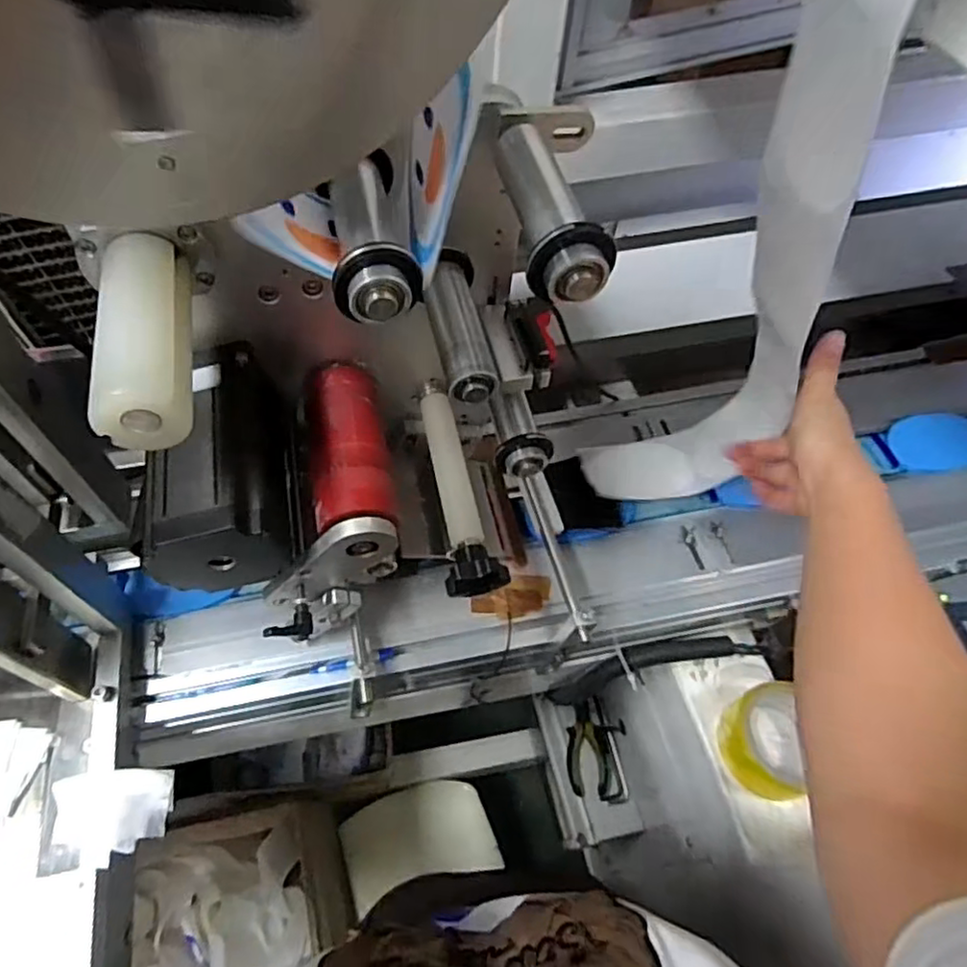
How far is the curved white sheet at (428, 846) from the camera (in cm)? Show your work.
Edges: (346, 870), (488, 819)
True size ~ 26.4 cm
Apparent size = sqrt((488 - 346)**2 + (870 - 819)**2) = 151 px
Focal length ~ 640 px
Depth = focal length * true size / apparent size = 640 * 26.4 / 151 = 111.9 cm
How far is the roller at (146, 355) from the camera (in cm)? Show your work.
Edges: (139, 232), (139, 451)
True size ~ 12.2 cm
Apparent size = 451 - 232 = 219 px
Depth = focal length * true size / apparent size = 640 * 12.2 / 219 = 35.7 cm
